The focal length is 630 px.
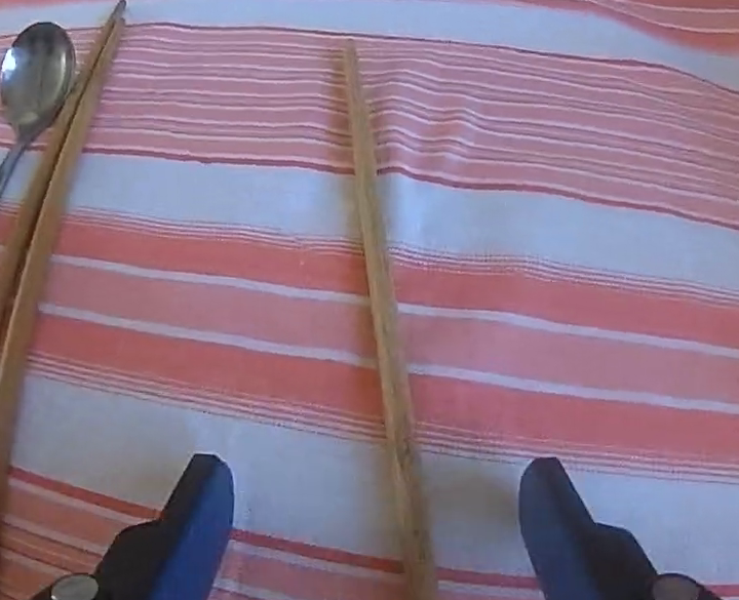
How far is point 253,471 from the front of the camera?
0.131 metres

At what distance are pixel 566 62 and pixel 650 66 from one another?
36 mm

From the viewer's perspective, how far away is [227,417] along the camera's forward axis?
138 millimetres

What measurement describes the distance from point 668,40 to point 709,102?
4.3 centimetres

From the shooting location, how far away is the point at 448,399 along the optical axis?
140 mm

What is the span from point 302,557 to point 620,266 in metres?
0.110

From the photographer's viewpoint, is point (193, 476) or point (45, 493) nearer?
point (193, 476)

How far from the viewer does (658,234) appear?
6.61 inches

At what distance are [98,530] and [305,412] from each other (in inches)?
2.12

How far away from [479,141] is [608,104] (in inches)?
2.12

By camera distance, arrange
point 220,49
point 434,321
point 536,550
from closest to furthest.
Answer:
point 536,550, point 434,321, point 220,49

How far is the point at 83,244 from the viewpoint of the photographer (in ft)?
0.556

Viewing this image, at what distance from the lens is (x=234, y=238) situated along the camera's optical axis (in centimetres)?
17.0

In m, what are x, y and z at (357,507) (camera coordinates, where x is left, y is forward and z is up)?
(0.002, 0.126, -0.043)

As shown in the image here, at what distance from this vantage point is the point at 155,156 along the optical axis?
0.192 meters

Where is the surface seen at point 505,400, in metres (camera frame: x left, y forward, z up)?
(-0.031, 0.140, -0.023)

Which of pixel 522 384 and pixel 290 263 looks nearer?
pixel 522 384

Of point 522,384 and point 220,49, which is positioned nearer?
point 522,384

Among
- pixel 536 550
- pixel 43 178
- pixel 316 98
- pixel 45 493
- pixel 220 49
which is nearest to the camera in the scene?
pixel 536 550

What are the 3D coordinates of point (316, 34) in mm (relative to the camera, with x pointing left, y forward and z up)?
(21, 234, 105)

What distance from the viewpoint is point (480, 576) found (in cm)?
11.6

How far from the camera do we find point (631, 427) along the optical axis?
0.134 meters

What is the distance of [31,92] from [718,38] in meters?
0.285
